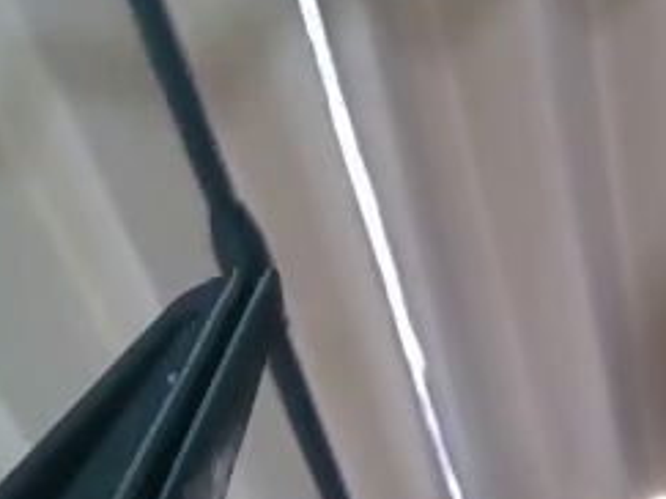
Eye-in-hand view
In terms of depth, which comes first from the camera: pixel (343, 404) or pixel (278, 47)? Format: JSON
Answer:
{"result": "pixel (278, 47)"}
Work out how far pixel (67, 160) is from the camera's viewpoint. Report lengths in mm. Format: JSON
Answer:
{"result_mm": 880}
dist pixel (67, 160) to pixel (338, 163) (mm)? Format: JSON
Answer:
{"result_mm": 236}
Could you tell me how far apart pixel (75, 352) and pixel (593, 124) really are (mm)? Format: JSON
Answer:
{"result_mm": 569}
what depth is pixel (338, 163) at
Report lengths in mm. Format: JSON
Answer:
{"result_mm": 878}
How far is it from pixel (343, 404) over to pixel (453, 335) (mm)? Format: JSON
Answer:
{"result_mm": 166}
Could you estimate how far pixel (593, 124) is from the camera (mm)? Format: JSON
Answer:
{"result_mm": 899}
